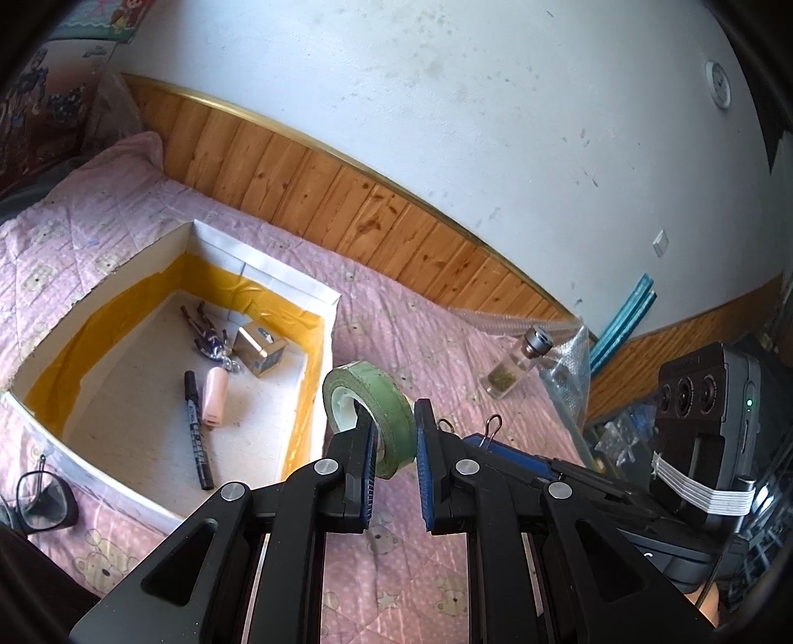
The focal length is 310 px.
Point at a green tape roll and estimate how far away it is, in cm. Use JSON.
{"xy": [356, 381], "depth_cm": 10.7}
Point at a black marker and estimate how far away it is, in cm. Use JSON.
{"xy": [191, 392], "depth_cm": 26.9}
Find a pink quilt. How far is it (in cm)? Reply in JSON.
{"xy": [395, 580], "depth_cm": 24.4}
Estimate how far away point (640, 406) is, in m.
1.45
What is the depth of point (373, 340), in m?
0.57
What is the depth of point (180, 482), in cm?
20.6
